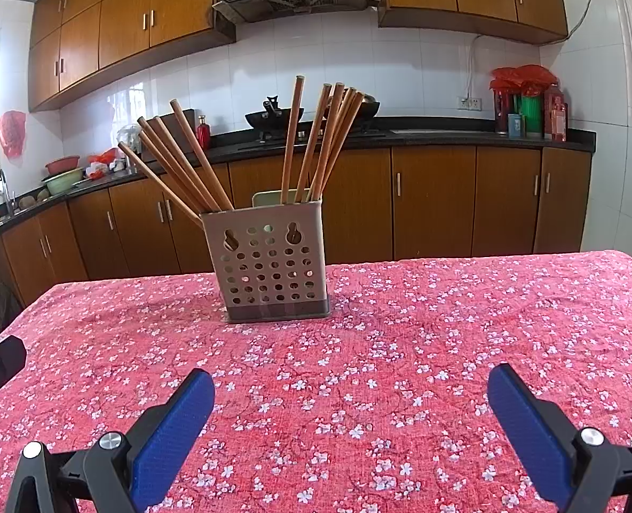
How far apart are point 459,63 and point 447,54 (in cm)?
9.8

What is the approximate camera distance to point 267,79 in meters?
1.79

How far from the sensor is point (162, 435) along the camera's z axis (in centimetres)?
7.4

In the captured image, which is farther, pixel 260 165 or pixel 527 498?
pixel 260 165

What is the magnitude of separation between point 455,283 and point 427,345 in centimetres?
14.7

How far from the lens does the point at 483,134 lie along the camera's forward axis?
155.8cm

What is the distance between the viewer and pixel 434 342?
0.32 m

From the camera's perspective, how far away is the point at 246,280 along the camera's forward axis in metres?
0.37

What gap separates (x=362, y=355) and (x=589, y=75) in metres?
1.96

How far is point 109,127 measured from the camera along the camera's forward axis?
1940 mm

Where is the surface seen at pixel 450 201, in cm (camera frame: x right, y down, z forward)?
(63.0, -26.8, 145.2)

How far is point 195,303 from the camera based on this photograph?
439mm

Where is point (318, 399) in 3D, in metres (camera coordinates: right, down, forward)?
(0.000, 0.121, 0.262)

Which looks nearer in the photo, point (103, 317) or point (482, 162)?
point (103, 317)

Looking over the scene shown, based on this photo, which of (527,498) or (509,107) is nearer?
(527,498)

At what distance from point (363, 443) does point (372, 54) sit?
2022 millimetres

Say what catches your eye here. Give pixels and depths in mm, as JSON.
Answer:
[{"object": "table", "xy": [619, 354], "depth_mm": 227}]

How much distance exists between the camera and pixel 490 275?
0.43m
